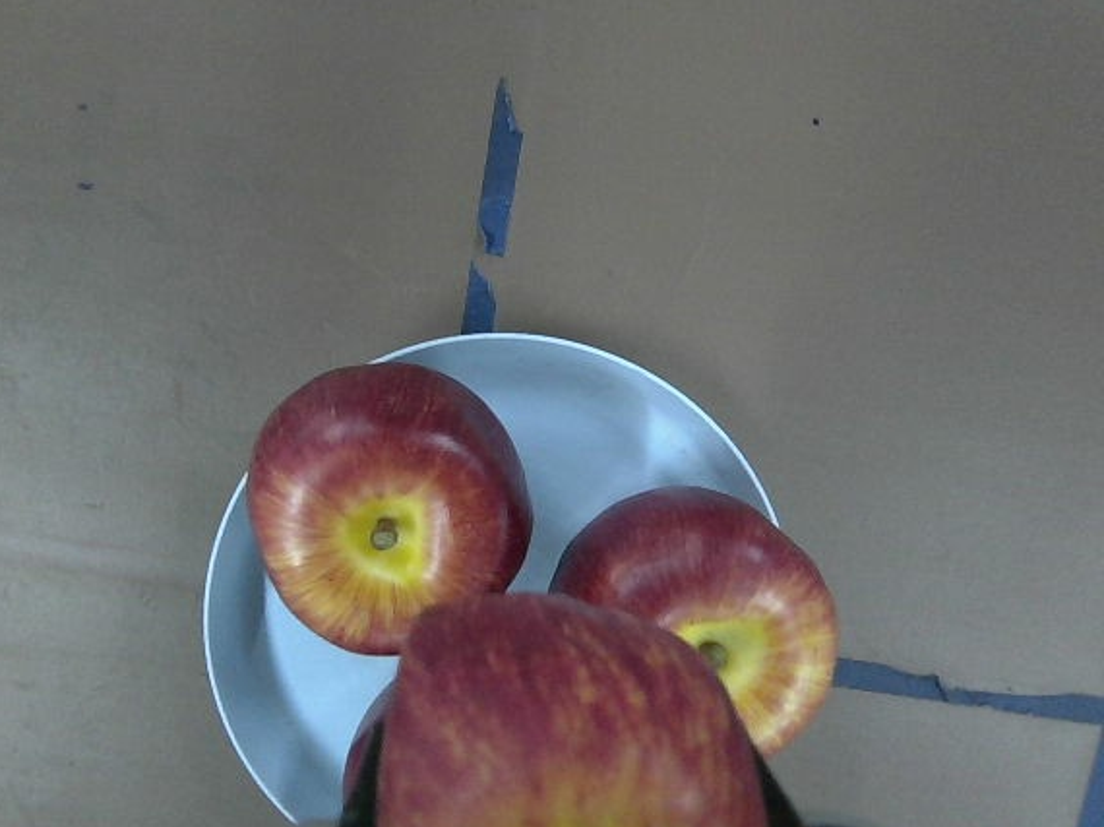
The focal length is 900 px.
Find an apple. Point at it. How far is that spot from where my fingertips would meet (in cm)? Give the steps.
Where the fingertips would meet: at (556, 774), depth ≈ 16.0 cm
Apple: at (684, 558), depth ≈ 22.4 cm
Forward = object depth − fingertip depth = 22.4 − 16.0 = 6.4 cm
Right of the fingertips ≈ 3.6 cm
Down from the fingertips ≈ -3.0 cm
Distance = √(forward² + right² + down²) = √(6.4² + 3.6² + (-3.0)²) = 7.9 cm
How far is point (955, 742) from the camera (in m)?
0.302
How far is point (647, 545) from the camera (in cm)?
22.8
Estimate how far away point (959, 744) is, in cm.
30.2
